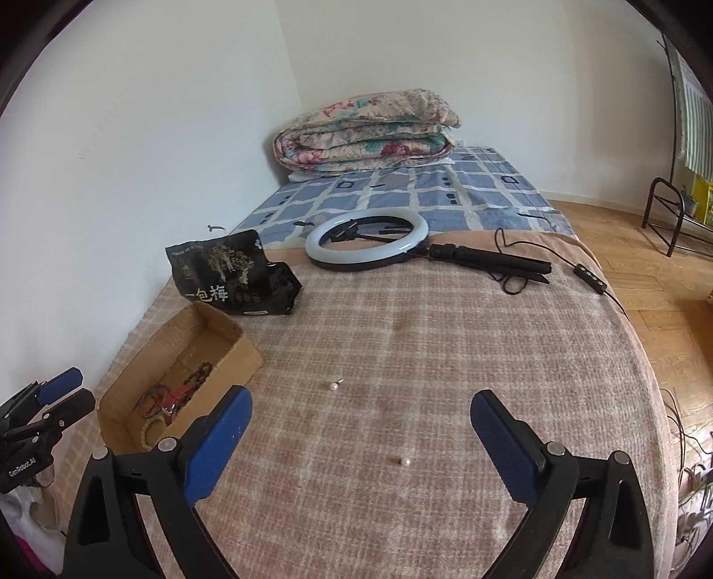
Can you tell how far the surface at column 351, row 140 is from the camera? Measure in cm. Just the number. 94
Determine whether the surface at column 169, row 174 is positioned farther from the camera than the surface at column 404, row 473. yes
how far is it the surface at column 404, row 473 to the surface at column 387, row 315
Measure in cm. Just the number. 22
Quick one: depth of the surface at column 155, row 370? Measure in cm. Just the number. 35
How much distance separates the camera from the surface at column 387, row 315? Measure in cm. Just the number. 38
